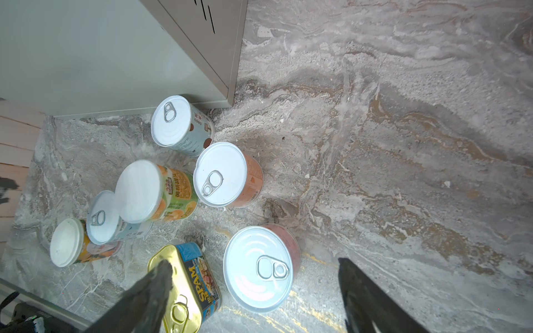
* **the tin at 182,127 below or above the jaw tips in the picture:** above
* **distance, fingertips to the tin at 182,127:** 22 cm
